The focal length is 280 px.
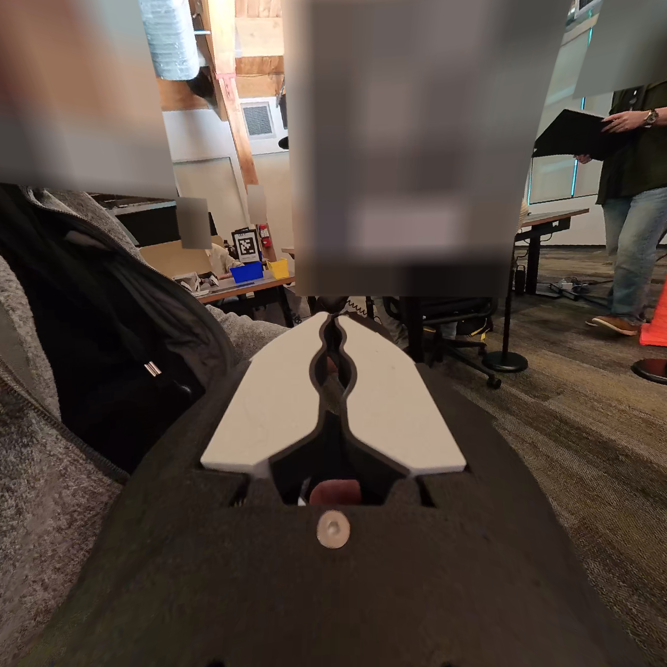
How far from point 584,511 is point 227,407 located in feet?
4.21

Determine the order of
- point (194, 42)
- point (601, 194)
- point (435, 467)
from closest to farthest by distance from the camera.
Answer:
point (435, 467) < point (601, 194) < point (194, 42)

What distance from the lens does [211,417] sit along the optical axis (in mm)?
75

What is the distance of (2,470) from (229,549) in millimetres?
214

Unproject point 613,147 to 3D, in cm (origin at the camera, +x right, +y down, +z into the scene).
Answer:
(161.4, -106.9, 161.2)

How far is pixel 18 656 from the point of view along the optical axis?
0.14 m

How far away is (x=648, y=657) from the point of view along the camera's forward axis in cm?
60.3

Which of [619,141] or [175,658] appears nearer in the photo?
[175,658]

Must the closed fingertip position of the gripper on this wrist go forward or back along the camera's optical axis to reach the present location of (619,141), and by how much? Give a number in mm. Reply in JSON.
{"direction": "forward", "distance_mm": 1430}

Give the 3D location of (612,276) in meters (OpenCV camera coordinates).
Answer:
(2.984, -0.615, 2.992)

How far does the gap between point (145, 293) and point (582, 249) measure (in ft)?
19.34

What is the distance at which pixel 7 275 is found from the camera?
0.20 m

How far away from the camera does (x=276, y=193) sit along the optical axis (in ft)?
14.62

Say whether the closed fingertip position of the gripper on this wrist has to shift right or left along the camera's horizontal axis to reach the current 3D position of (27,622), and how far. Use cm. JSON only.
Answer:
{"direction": "left", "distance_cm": 16.8}

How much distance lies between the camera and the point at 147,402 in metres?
0.28

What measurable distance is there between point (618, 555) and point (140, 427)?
3.989 ft

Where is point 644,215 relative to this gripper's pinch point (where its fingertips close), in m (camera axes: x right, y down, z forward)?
(1.802, -0.677, 1.474)

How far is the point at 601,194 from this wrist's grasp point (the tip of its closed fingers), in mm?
2573

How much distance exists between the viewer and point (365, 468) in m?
0.07

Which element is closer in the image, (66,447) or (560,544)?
(560,544)

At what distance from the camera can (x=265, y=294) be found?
1849mm

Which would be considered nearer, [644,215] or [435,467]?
[435,467]

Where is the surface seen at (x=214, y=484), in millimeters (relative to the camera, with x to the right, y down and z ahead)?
(-26, 33, 61)

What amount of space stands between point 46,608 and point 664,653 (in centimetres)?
112.2

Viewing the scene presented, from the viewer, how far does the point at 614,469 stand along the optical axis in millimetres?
1006

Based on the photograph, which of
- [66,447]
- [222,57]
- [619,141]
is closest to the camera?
[66,447]

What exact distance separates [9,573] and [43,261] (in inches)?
9.00
